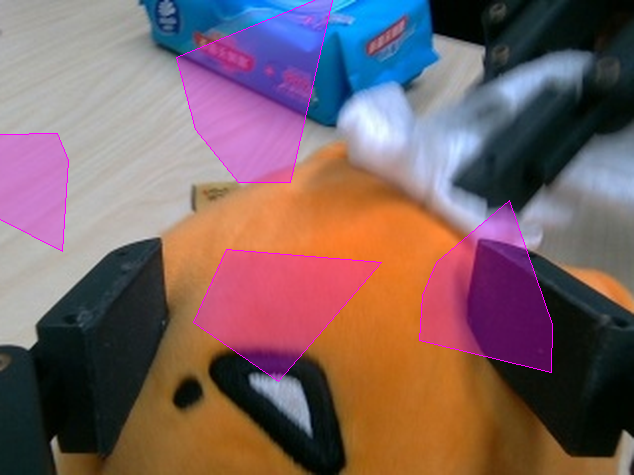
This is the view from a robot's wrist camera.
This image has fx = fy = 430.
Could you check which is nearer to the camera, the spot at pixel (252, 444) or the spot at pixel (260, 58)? That's the spot at pixel (252, 444).
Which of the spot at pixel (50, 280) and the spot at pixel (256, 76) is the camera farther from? The spot at pixel (256, 76).
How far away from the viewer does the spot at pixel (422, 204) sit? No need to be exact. The depth is 10cm.
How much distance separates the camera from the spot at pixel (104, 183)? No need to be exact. Roughly 23cm from the viewpoint.
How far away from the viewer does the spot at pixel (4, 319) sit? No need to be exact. 17cm or so.
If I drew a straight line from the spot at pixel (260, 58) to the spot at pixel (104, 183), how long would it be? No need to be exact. Estimated: 13cm.
